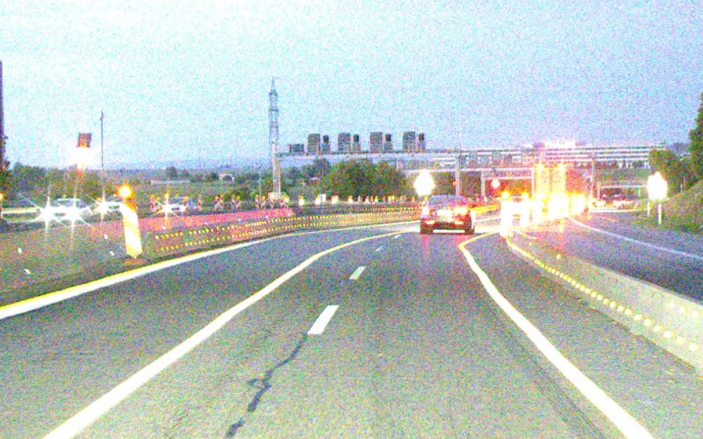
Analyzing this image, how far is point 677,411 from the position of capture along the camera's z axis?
1631 centimetres

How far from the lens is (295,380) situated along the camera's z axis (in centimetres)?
1881

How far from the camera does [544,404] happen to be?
1686cm

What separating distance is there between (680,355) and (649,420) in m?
6.26

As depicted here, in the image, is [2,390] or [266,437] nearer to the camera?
[266,437]

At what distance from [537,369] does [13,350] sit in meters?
4.97

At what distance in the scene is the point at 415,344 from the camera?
23.3 metres

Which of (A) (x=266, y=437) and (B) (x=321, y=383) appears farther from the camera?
(B) (x=321, y=383)

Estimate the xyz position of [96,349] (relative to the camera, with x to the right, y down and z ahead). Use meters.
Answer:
(-2.33, 1.18, 22.05)

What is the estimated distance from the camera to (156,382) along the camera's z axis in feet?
60.8

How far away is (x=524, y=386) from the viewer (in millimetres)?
18240

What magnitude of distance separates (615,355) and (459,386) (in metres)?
3.88

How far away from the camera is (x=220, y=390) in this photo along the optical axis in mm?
17885

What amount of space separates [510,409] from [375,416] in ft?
3.71

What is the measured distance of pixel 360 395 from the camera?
17.4m

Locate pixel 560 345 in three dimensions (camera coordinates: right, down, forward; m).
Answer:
(2.01, 1.20, 23.16)

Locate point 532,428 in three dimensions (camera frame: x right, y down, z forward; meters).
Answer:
(1.14, 1.30, 15.13)

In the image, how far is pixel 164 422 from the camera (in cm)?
1541

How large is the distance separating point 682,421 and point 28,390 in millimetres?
4914

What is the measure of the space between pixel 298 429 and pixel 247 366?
5.23 m
